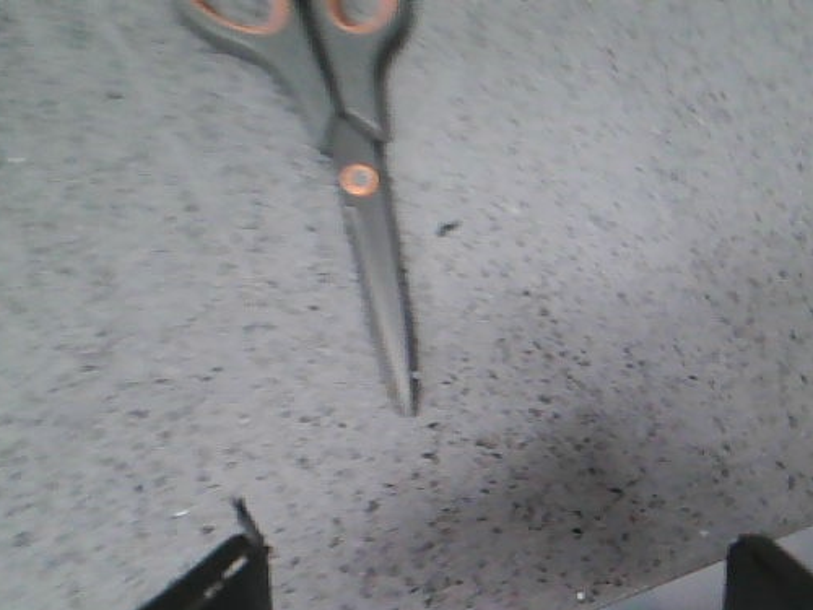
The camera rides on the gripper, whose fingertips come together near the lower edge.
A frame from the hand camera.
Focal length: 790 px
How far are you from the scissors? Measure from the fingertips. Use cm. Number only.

22.3

